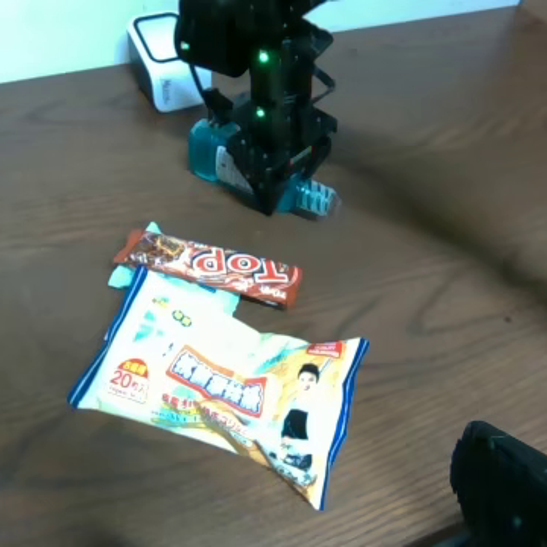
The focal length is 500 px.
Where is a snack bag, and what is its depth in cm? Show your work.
Position in the image: (243, 388)
Edge pixels: (111, 328), (345, 426)
Size in pixels = √((345 − 111)² + (426 − 328)²) = 254 px
Real size ≈ 21.1 cm
Depth = focal length × real size ÷ size in pixels = 500 × 21.1 ÷ 254 = 41.5 cm
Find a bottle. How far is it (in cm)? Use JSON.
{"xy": [310, 199], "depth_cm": 55.0}
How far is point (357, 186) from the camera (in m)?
0.619
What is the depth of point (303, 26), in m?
0.398
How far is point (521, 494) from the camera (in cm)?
7.4
